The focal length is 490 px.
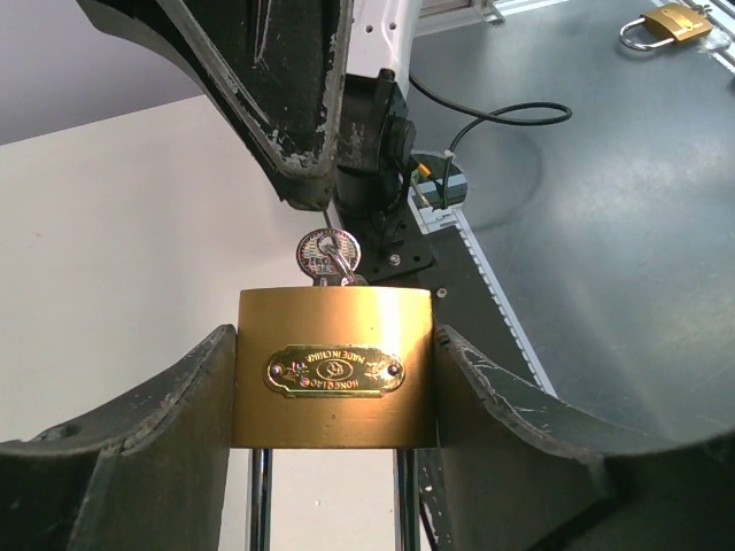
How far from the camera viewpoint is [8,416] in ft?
1.350

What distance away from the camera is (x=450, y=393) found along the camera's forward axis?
117 millimetres

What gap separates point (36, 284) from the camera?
485 millimetres

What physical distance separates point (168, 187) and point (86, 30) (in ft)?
0.772

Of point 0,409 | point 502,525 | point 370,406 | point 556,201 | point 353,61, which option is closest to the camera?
point 502,525

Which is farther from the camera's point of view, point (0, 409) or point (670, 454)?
point (0, 409)

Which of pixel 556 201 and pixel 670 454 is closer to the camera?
pixel 670 454

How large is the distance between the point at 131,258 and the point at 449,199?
0.334 meters

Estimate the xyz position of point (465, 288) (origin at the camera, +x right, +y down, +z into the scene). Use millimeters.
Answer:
(89, 12, 456)

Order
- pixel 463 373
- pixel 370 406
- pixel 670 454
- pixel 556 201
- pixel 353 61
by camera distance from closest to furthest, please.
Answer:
1. pixel 670 454
2. pixel 463 373
3. pixel 370 406
4. pixel 353 61
5. pixel 556 201

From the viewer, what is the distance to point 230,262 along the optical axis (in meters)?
0.488

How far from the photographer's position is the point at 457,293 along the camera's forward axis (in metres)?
0.453

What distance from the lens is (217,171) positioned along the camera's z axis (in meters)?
0.558

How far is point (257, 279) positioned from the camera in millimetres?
476

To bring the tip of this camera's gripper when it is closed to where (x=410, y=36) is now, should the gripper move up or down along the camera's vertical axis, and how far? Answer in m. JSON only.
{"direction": "up", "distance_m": 0.209}

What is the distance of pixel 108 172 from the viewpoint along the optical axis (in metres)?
0.565

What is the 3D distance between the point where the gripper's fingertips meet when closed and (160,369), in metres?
0.337

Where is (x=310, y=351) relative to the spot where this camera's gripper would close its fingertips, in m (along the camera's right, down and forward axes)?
(-0.006, 0.003, -0.014)

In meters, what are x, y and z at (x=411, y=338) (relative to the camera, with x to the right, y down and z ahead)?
(0.012, 0.018, 0.141)

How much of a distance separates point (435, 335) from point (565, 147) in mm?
484

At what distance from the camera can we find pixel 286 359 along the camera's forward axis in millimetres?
134

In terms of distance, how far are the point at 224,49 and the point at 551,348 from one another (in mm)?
373

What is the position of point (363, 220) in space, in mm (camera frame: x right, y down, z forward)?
(-4, -53, 485)

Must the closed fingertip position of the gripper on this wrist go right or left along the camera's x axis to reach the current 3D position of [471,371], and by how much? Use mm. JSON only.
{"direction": "right", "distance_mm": 31}

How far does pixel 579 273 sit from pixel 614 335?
0.065 meters

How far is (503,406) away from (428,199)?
17.47 inches
